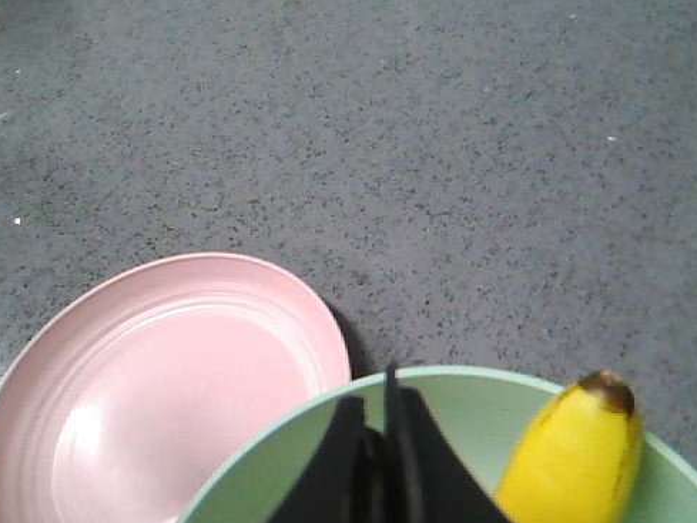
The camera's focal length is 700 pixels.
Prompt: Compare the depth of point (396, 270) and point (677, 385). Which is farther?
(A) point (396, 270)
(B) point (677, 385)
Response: (A)

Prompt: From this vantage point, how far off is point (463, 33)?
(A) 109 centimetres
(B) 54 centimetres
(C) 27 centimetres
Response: (B)

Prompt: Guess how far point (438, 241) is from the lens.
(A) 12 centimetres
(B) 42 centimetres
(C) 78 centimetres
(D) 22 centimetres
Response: (B)

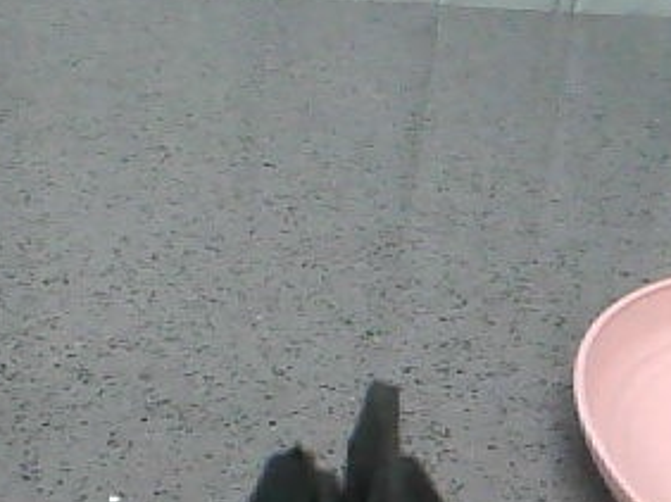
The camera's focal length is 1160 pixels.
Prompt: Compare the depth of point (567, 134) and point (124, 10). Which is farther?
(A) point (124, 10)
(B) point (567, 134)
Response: (A)

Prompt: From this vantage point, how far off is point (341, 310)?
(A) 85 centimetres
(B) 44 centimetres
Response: (B)

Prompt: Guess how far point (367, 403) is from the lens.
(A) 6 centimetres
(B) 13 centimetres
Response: (B)

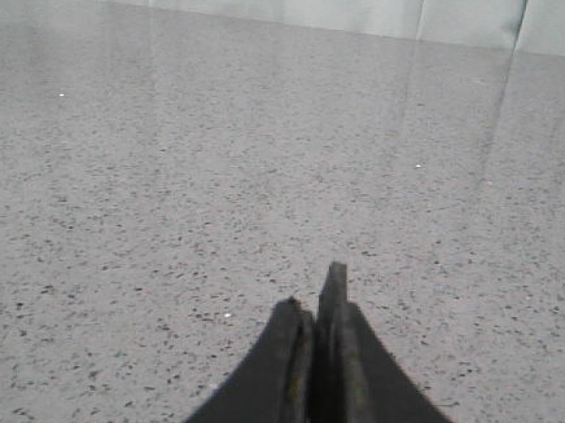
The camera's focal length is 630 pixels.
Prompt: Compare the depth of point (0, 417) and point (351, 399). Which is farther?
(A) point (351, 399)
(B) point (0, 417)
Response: (B)

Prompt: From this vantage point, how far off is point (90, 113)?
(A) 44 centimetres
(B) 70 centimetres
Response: (A)

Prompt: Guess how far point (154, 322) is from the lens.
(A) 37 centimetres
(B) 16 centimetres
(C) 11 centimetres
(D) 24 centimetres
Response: (D)

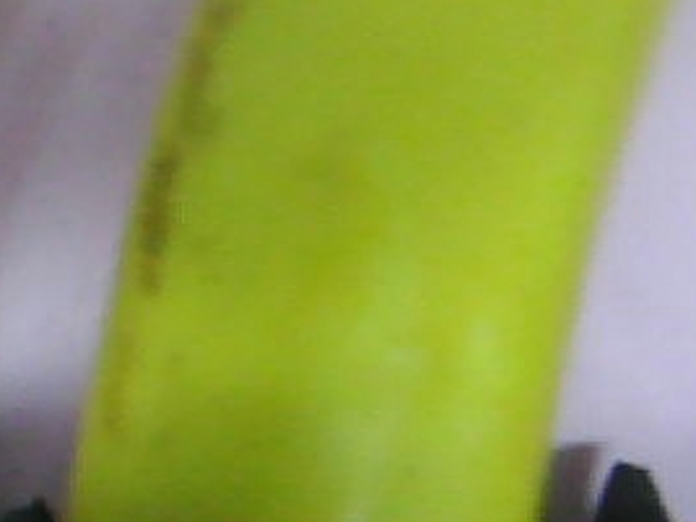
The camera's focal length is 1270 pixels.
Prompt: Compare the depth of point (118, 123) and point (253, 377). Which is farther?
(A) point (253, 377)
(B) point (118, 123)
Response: (B)

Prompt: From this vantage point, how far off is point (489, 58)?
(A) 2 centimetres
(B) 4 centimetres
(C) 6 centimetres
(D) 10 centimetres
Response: (D)

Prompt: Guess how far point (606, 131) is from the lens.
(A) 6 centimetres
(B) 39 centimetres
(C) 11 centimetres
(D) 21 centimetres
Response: (C)

